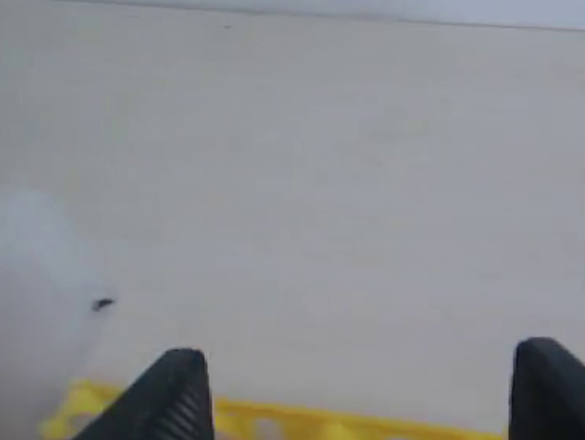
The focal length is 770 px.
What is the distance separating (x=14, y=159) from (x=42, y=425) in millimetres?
146

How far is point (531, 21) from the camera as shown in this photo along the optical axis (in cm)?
41.7

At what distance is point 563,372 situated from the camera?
10.1 cm

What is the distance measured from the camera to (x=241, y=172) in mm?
383

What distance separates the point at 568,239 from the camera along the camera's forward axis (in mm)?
340

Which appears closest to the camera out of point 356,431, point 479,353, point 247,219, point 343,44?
point 356,431

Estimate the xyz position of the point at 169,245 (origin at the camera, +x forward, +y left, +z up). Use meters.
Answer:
(0.363, 0.057, -0.012)

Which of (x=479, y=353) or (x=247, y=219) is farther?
(x=247, y=219)

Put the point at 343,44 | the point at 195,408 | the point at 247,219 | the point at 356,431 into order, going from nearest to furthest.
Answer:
the point at 195,408
the point at 356,431
the point at 247,219
the point at 343,44

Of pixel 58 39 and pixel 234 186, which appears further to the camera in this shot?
pixel 58 39

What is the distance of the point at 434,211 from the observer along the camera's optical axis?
1.172 feet

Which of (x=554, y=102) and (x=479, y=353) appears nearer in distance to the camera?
(x=479, y=353)

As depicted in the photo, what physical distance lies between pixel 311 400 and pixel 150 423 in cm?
22.4

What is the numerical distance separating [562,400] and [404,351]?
0.23 metres

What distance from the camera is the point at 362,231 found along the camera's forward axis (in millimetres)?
355

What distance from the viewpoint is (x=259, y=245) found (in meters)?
0.36

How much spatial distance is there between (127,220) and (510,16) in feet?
0.77

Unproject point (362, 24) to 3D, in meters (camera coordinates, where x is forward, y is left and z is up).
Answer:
(0.438, -0.040, 0.113)

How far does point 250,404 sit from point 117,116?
0.640 feet

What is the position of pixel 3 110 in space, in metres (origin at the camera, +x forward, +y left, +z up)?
(0.426, 0.154, 0.059)

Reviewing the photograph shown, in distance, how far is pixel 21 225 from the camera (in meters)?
0.38

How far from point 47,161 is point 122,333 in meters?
0.11

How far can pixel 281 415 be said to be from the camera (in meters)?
0.28
